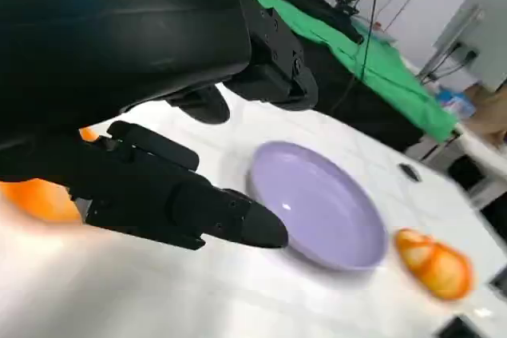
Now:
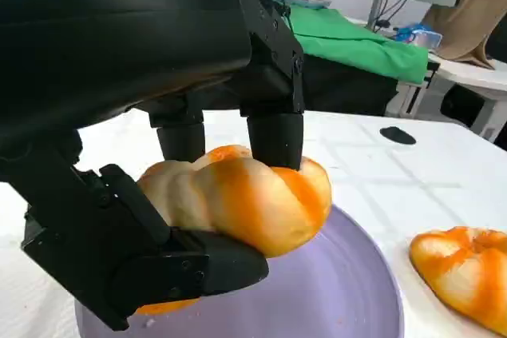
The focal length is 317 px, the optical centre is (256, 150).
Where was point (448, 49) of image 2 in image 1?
[475, 123]
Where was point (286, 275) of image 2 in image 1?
[330, 217]
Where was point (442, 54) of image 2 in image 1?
[469, 125]
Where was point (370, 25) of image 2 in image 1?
[421, 76]
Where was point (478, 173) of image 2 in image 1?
[453, 219]
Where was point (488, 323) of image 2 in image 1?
[424, 278]
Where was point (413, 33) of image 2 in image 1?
[452, 98]
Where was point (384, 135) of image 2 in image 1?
[402, 168]
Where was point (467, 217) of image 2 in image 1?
[434, 237]
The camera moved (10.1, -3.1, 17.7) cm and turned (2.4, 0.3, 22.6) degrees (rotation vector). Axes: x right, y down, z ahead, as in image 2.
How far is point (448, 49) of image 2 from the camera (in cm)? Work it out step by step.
Match in image 1: (475, 123)
Lens distortion: small
Corrected for the turn = (475, 123) rotated by (-2.4, -0.3, -22.6) degrees = (447, 55)
Disparity in y = 55 - 49 = 6 px, too small to triangulate
Depth ~ 98.9 cm
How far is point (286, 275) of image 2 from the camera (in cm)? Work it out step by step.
Match in image 1: (330, 217)
Lens distortion: small
Corrected for the turn = (330, 217) rotated by (-2.4, -0.3, -22.6) degrees = (352, 197)
Disparity in y = 197 - 275 = -78 px
Pixels from centre = 197 - 150 = 47 px
Depth = (focal length * move down - pixels from centre * move ahead) / disparity = (317 * (-3.1) - 47 * 17.7) / (-78) = (-982.7 - 831.9) / (-78) = -1814.6 / (-78) = 23.3 cm
